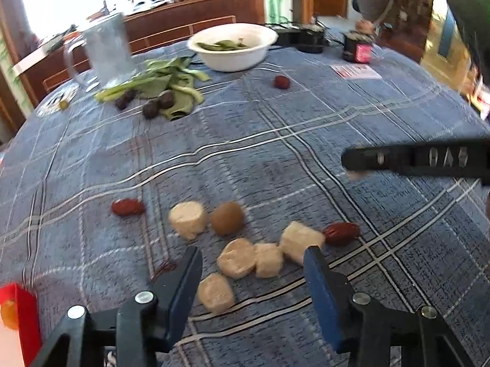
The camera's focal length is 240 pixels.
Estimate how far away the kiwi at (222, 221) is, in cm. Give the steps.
Real size: about 2.7 cm
Opposite edges: (211, 227), (244, 210)
Size in pixels = sqrt((244 - 211)^2 + (227 - 210)^2) = 37 px
Distance from the camera = focal length * real size / size in pixels = 240 * 2.7 / 37 = 17.5 cm
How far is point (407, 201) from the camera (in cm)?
18.6
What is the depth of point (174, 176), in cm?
21.8
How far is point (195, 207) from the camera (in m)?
0.182
